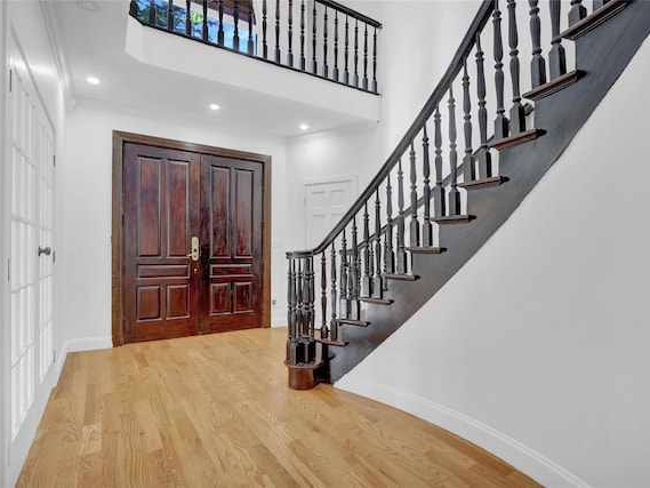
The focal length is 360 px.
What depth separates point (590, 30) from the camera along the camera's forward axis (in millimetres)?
1389

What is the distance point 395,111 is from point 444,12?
3.43 feet

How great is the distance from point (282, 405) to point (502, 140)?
2036 millimetres

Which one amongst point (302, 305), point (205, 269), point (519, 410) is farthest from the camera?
point (205, 269)

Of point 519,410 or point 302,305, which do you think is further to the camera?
point 302,305

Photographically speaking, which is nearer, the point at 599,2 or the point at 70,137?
the point at 599,2

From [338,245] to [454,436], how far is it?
9.55ft

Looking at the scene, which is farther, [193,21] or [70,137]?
[193,21]

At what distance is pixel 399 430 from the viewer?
2036 millimetres

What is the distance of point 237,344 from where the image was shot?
384 centimetres

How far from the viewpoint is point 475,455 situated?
70.0 inches

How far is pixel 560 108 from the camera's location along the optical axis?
1.48 m

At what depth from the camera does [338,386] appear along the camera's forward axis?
2.65 m

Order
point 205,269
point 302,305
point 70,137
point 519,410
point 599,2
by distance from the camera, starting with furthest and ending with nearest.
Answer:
point 205,269 → point 70,137 → point 302,305 → point 519,410 → point 599,2

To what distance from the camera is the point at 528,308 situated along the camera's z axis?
5.27 feet

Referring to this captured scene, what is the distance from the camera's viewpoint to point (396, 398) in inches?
90.0

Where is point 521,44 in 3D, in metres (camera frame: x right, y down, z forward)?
(1.58, -1.61, 2.87)

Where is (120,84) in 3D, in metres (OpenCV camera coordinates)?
(-1.79, -1.40, 3.19)

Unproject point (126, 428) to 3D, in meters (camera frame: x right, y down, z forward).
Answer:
(-1.14, 1.06, 2.10)

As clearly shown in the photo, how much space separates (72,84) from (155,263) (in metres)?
1.81

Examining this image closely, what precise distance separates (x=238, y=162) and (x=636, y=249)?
4.01 metres

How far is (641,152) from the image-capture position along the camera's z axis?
1203mm

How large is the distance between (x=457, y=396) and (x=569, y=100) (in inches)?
60.4
